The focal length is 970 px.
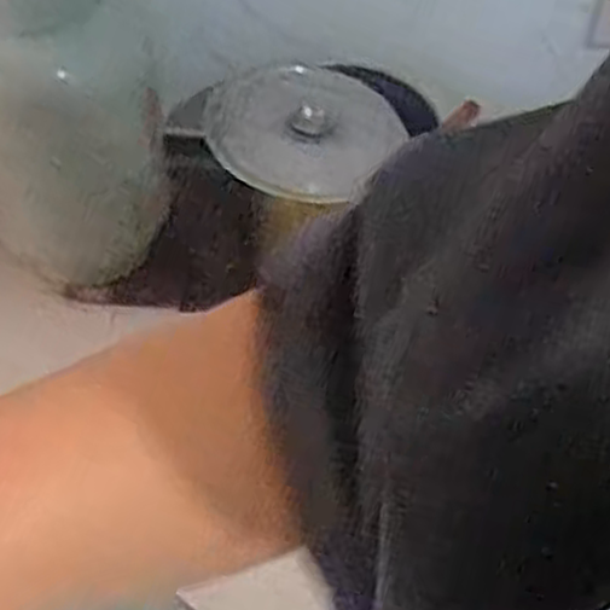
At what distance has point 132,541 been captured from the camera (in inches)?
10.41

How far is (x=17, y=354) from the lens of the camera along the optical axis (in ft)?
5.28

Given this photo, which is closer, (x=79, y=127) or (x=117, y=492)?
(x=117, y=492)

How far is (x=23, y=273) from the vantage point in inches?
63.08

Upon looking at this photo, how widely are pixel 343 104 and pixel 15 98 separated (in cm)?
47.5

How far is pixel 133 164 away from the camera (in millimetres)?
1425

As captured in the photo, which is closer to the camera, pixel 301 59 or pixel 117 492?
pixel 117 492

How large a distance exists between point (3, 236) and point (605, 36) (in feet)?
3.34

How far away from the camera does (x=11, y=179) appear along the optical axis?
146.2cm

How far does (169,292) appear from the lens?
1.63 meters

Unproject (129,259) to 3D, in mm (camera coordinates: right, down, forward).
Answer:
(-283, -74, 1572)

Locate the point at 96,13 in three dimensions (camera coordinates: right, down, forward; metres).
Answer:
(-0.305, -0.424, 1.431)

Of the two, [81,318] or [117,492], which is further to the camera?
[81,318]

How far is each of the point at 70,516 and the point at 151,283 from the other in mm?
1380

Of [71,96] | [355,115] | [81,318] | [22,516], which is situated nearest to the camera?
[22,516]

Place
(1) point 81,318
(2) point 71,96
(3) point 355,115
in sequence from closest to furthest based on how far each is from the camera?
(2) point 71,96
(3) point 355,115
(1) point 81,318

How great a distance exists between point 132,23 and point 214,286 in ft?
1.43

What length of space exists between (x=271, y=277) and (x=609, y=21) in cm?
67.0

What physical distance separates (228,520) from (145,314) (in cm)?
141.2

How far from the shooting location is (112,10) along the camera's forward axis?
4.656 ft

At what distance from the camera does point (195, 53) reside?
1569mm

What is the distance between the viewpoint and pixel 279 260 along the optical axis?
1.54 meters

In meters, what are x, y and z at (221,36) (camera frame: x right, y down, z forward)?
(-0.134, -0.430, 1.571)
